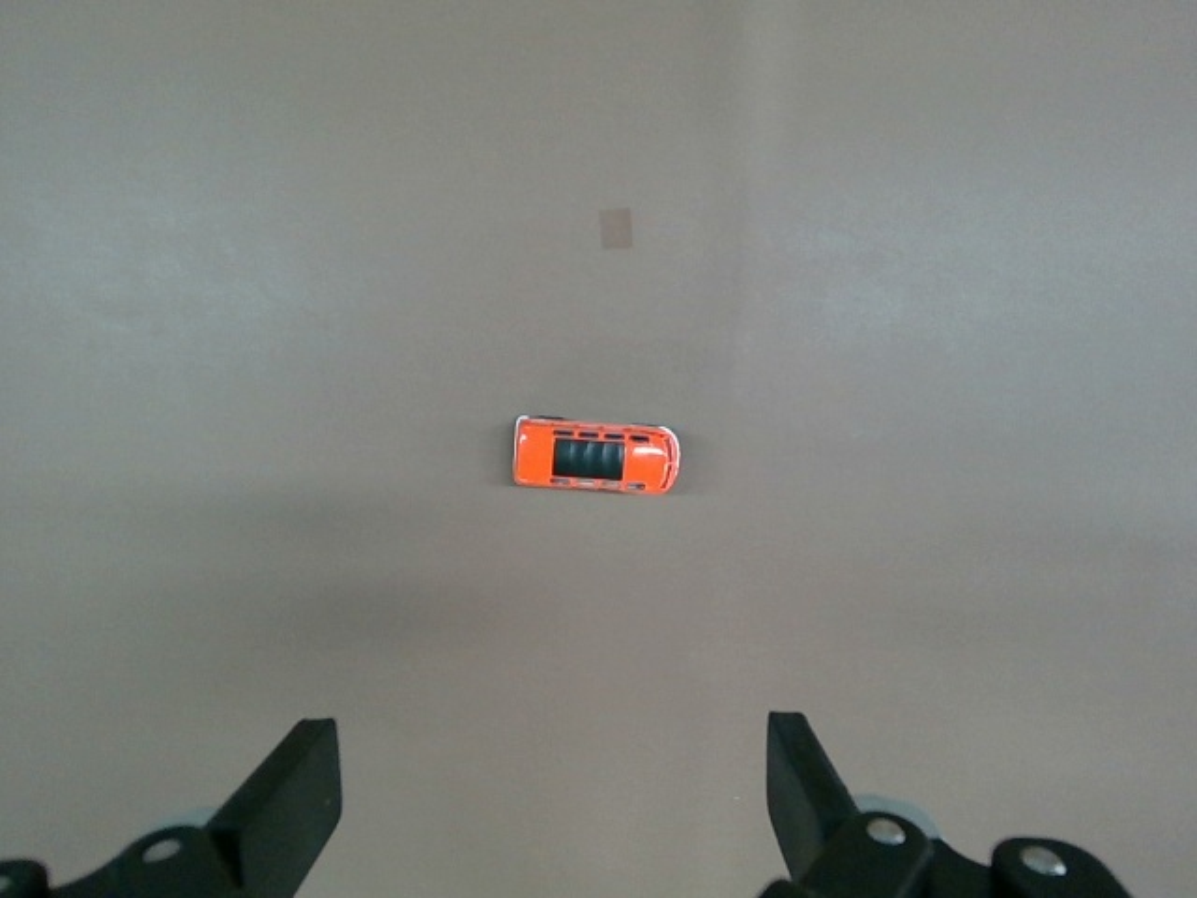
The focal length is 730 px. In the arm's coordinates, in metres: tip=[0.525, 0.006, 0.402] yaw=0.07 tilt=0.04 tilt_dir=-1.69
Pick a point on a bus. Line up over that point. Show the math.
Bus: at (595, 455)
Where the gripper would land: (594, 481)
Error right in the picture ≈ 0.001 m
Error up in the picture ≈ 0.020 m
Picture right, in the arm's axes = (cos(yaw), sin(yaw)) = (cos(0.07), sin(0.07)) = (0.998, 0.070)
Picture up, in the arm's axes = (-sin(yaw), cos(yaw)) = (-0.070, 0.998)
Move = error right · picture right + error up · picture up = 0.001 · (0.998, 0.070) + 0.020 · (-0.070, 0.998) = (0.000, 0.020) m
Target = tip + move = (0.525, 0.006) + (0.000, 0.020) = (0.525, 0.026) m
Length of the move = √(0.000² + 0.020²) = 0.02000 m
Lined up to begin with (within 0.02 m)? 0.02000 ≥ 0.02, so no
